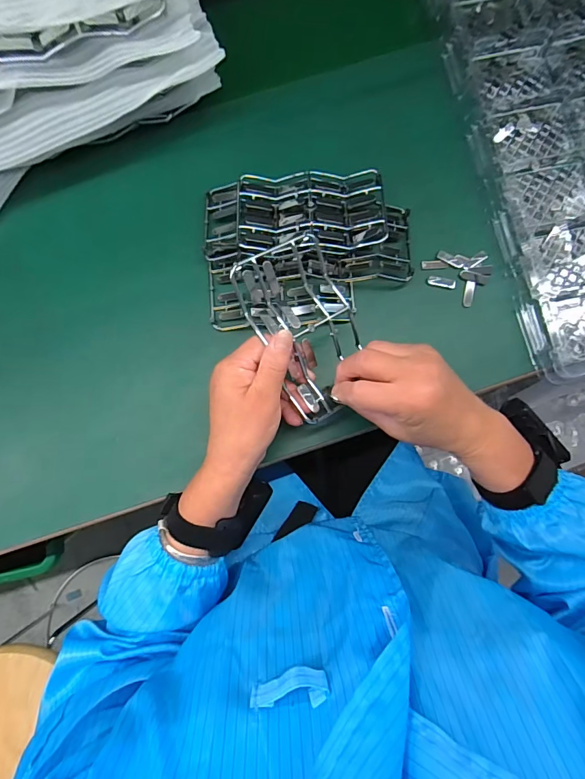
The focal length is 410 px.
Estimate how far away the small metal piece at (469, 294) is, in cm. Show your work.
Edges: (471, 281), (466, 308)
Actual span ≈ 3.0 cm
Span in pixels = sqrt((471 - 466)^2 + (308 - 281)^2) = 27 px
Depth = focal length * actual span / span in pixels = 410 * 3.0 / 27 = 45.6 cm
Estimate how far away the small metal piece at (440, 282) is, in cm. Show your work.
Edges: (425, 280), (456, 285)
Actual span ≈ 3.3 cm
Span in pixels = sqrt((456 - 425)^2 + (285 - 280)^2) = 31 px
Depth = focal length * actual span / span in pixels = 410 * 3.3 / 31 = 43.6 cm
